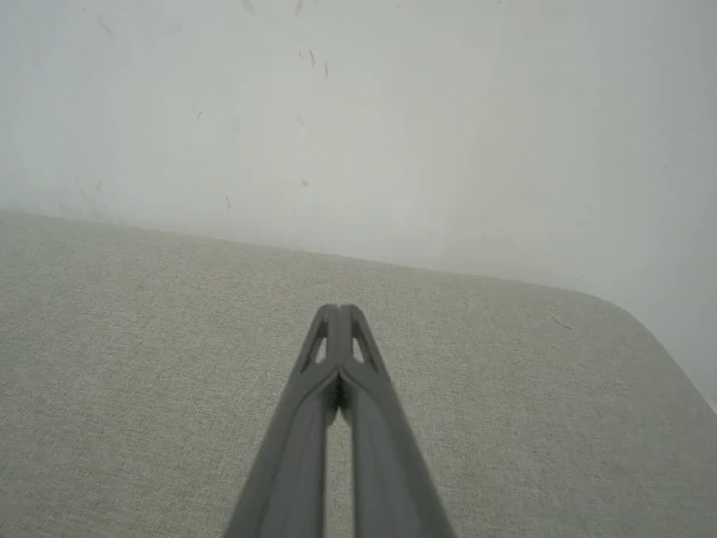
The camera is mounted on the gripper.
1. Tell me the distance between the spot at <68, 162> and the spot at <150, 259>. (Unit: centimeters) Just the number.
33.7
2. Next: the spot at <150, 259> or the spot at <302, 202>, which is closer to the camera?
spot at <150, 259>
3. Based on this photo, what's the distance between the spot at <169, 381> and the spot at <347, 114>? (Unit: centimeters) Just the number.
37.6
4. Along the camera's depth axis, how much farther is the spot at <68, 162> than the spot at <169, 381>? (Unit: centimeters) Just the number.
30.4
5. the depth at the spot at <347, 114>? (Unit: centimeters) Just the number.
47.6
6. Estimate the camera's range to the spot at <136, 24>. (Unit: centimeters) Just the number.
43.9
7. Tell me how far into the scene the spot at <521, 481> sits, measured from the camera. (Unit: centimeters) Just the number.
23.7
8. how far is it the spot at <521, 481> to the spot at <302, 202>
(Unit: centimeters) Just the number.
44.0
